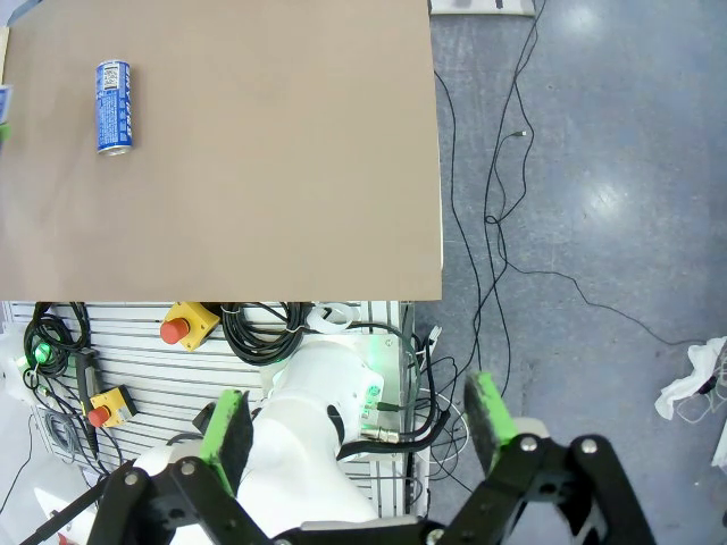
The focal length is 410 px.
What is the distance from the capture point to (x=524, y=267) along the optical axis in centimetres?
130.2

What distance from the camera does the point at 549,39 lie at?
1133mm

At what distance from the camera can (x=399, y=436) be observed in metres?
0.638

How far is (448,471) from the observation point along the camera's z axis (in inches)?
56.58

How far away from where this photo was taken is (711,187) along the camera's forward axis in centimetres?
112.0

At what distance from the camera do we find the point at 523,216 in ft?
4.170

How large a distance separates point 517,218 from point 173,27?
1138mm

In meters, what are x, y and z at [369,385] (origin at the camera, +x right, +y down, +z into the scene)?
(0.008, 0.165, 0.619)

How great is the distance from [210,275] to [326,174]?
20.5cm

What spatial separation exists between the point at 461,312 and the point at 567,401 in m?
0.555

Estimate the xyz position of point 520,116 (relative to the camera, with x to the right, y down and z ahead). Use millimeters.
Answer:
(514, -534, 1209)

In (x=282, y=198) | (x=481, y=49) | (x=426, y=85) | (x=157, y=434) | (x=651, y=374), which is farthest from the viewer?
(x=651, y=374)

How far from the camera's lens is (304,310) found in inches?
24.77

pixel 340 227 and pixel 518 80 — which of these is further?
pixel 518 80

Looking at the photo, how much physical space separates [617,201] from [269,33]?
49.26 inches

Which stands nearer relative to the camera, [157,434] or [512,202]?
[157,434]

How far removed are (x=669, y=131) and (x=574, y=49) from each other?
18.08 inches

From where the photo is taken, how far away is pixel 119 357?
0.746 meters

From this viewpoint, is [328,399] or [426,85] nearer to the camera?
[426,85]

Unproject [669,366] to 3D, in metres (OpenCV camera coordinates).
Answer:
(1.206, 0.346, 1.274)

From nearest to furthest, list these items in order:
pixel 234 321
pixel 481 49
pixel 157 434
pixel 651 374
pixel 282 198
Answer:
pixel 282 198, pixel 234 321, pixel 157 434, pixel 481 49, pixel 651 374

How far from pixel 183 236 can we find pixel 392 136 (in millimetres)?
303

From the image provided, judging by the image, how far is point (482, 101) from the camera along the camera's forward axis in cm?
121.9
